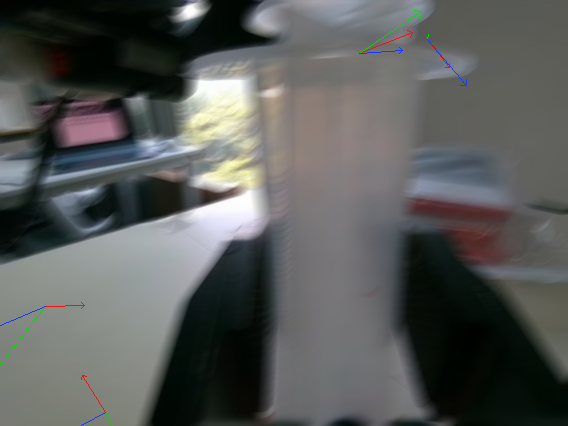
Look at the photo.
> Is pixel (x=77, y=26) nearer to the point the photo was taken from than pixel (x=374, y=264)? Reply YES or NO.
NO.
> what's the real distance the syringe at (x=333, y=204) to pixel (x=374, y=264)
0.6 in.
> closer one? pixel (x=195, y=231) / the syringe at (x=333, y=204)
The syringe at (x=333, y=204).
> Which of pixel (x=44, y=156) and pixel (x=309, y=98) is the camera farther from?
Pixel (x=44, y=156).
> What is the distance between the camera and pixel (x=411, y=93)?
2.7 in.
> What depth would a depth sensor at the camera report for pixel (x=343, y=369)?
3.3 in.
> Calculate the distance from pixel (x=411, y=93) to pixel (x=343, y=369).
2.5 in.
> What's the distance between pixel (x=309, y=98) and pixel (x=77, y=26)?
2.9 in.
